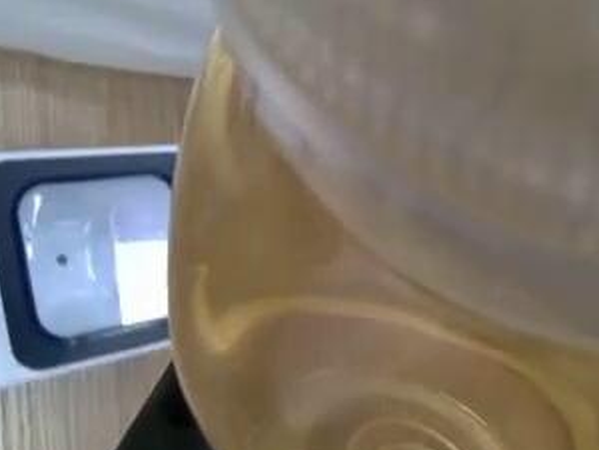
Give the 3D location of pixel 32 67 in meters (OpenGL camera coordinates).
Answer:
(-0.127, 0.077, -0.345)

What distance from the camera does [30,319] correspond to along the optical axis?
0.892 feet

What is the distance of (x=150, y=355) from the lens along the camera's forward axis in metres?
0.36

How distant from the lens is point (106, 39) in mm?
320

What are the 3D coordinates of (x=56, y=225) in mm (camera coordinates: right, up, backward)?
(-96, 0, -282)

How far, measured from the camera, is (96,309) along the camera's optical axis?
287 mm

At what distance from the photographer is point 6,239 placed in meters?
0.27

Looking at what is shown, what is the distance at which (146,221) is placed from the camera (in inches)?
11.94

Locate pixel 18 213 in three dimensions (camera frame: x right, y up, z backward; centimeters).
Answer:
(-10.8, 0.4, -27.5)

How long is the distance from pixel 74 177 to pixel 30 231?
28mm

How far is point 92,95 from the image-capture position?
1.191 feet

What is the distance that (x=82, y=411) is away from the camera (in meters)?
0.34

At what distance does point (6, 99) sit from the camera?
1.102 feet
